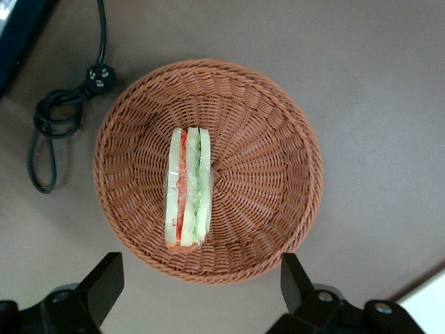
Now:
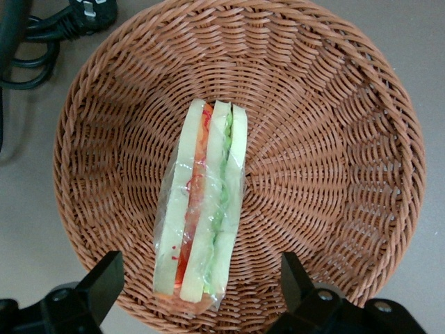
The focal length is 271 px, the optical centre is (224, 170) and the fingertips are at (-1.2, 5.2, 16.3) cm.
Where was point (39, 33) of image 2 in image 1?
[69, 101]
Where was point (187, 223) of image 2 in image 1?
[179, 205]
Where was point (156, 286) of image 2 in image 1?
[167, 241]
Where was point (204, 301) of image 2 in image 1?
[193, 245]
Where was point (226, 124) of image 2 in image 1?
[196, 142]
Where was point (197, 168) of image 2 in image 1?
[181, 173]
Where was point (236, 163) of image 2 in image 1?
[205, 166]
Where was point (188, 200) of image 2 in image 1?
[178, 192]
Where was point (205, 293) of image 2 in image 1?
[194, 241]
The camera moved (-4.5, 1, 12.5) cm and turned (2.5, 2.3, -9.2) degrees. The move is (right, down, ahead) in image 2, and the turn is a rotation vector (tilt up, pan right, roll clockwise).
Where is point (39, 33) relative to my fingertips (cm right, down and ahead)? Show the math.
Match in image 1: (69, 101)
Lens distortion: small
With the camera's turn undone = (69, 101) rotated by (-2.5, -2.3, 9.2) degrees = (69, 87)
Disparity in y = 87 - 33 = 54 px
Pixels from centre = 87 - 170 = -83 px
Depth = (focal length * move down - pixels from centre * move ahead) / disparity = (271 * 1 - (-83) * 12.5) / 54 = (271 - (-1037.5)) / 54 = 1308.5 / 54 = 24.2 cm
Right of the camera ~ -16.7 cm
Down from the camera ~ -12.3 cm
From the fingertips = (right, down, depth) - fingertips = (-16.7, -12.3, 24.2) - (-1.2, 5.2, 16.3) = (-15.5, -17.5, 7.9) cm
If I closed now, would that point be between the fingertips? no
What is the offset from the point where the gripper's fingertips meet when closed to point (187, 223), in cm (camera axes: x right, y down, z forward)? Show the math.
Match in image 1: (179, 205)
Lens distortion: small
With the camera's turn undone = (179, 205) rotated by (-2.5, -2.3, 9.2) degrees = (161, 209)
Disparity in x = 161 - 187 = -26 px
Pixels from centre = 161 - 224 = -63 px
Depth = (focal length * move right - pixels from centre * move ahead) / disparity = (271 * (-4.5) - (-63) * 12.5) / (-26) = (-1219.5 - (-787.5)) / (-26) = -432 / (-26) = 16.6 cm
Right of the camera = (x - centre x) * depth / focal length = (187 - 224) * 16.6 / 271 = -2.3 cm
Down from the camera = (y - centre y) * depth / focal length = (223 - 170) * 16.6 / 271 = 3.2 cm
From the fingertips = (right, down, depth) - fingertips = (-2.3, 3.2, 16.6) - (-1.2, 5.2, 16.3) = (-1.1, -2.0, 0.3) cm
If I closed now, would that point be between the fingertips? no
